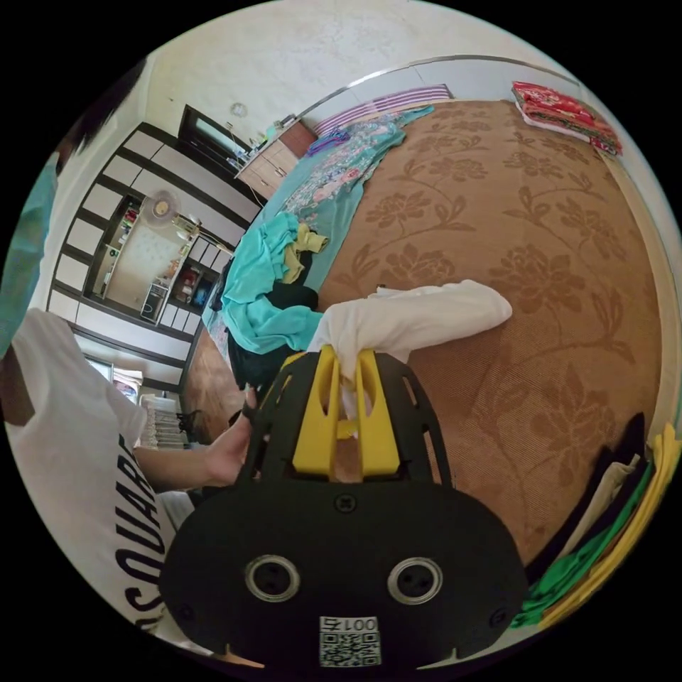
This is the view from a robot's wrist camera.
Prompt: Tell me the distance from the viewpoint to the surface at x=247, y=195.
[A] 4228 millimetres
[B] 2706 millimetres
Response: [B]

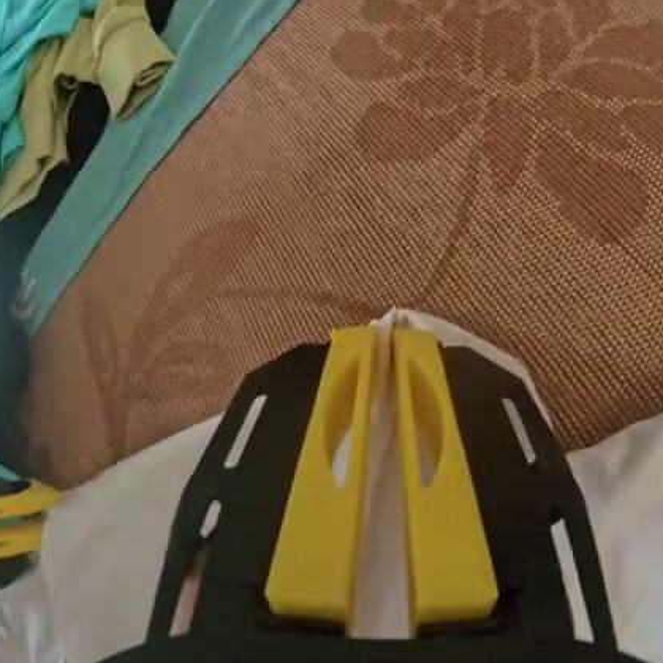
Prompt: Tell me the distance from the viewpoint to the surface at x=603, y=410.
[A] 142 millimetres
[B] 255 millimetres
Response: [A]

